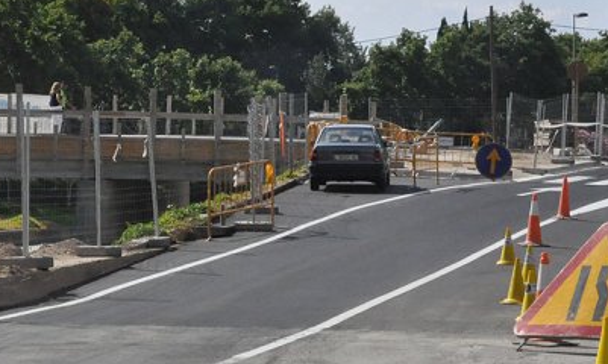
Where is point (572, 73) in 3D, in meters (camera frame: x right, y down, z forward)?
(11.04, -4.48, 62.26)

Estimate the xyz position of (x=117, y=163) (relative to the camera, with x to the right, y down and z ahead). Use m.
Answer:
(-5.16, -0.52, 41.17)

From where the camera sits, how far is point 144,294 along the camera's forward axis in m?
18.2

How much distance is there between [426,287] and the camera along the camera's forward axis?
18986 mm

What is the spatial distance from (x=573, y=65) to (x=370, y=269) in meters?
42.2

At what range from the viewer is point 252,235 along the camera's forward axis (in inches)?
1011

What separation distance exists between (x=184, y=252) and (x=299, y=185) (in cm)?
1258

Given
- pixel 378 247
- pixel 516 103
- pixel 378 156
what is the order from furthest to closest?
1. pixel 516 103
2. pixel 378 156
3. pixel 378 247

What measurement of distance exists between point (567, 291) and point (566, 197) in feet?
49.7

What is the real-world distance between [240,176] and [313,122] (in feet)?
37.4

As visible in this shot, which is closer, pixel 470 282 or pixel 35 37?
pixel 470 282

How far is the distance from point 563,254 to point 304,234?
195 inches

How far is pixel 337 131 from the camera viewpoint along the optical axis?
35.2 m

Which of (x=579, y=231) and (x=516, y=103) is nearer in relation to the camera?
(x=579, y=231)

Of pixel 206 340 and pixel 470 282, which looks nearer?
pixel 206 340

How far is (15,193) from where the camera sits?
93.0 feet

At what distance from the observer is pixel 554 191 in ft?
111

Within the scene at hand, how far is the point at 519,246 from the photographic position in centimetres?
2352

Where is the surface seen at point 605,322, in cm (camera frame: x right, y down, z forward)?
(230, 107, 1161)

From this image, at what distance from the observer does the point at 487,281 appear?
19.5m

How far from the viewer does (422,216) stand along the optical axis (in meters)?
28.4

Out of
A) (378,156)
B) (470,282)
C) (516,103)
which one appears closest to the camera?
(470,282)

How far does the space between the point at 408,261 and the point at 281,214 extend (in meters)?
7.51
